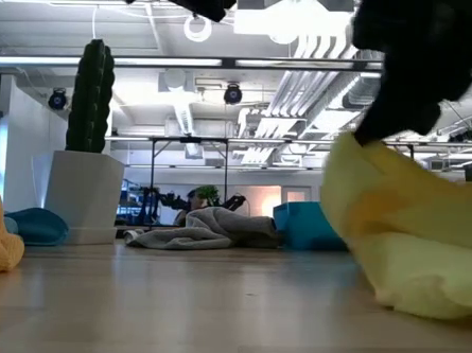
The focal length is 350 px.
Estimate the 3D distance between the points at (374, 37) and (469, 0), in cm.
12.2
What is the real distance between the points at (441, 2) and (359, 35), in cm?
12.1
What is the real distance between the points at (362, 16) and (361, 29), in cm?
1.7
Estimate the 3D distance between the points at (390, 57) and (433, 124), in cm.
10.0
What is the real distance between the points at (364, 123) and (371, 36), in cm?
9.4
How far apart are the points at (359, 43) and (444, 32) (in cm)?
10.5
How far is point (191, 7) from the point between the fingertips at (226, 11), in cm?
3.2
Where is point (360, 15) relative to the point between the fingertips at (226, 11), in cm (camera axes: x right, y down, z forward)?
11.5, -0.1, 1.0
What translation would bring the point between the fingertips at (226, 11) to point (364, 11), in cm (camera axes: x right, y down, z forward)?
11.8, -0.4, 0.7
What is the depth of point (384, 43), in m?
0.32
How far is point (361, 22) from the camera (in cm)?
30.9
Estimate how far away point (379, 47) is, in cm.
32.9
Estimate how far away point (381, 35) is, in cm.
31.3
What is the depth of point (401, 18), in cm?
28.3
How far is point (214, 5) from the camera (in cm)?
29.6
